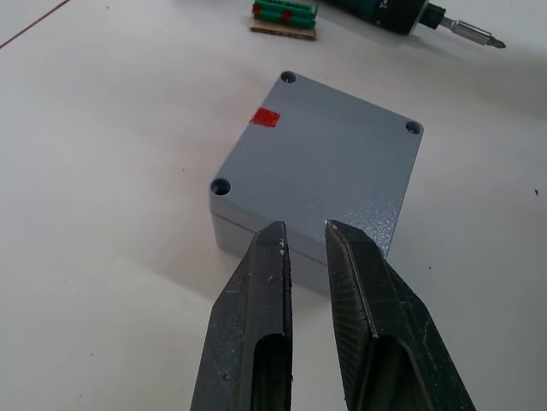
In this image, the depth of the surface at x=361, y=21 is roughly 27.3 centimetres.
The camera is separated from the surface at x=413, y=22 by 25.6 centimetres.
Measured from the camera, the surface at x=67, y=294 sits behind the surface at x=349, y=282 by 8.4 centimetres.
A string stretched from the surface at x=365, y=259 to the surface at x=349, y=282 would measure 0.7 centimetres.
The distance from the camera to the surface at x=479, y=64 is 25.7 centimetres.
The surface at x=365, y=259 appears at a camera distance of 7.4 centimetres.
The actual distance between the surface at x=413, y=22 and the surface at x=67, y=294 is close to 29.0 centimetres.
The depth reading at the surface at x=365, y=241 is 8.1 centimetres.
